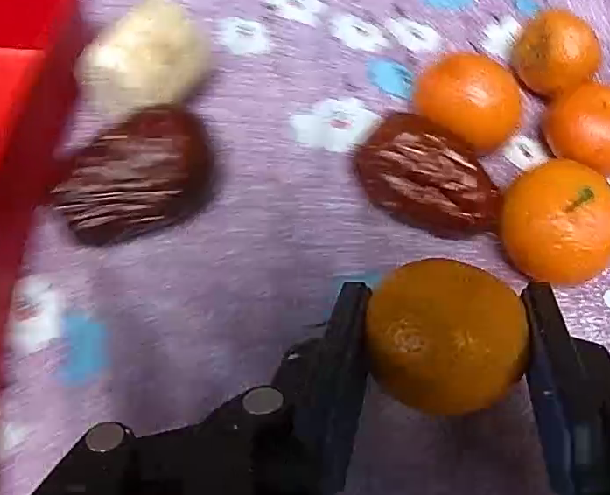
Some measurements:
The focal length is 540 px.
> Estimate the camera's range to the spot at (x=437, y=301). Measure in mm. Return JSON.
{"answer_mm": 103}
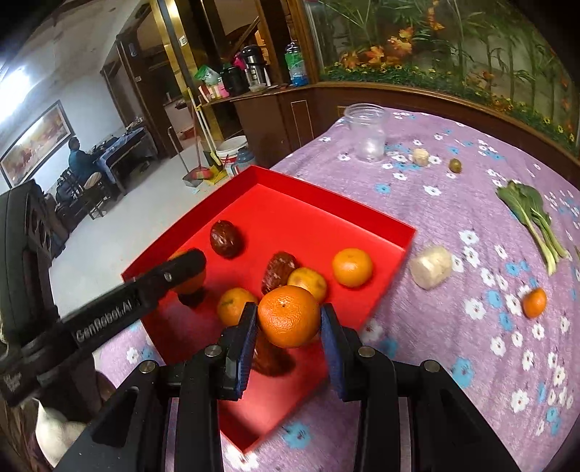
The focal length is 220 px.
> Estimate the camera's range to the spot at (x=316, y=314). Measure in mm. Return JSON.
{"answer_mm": 110}
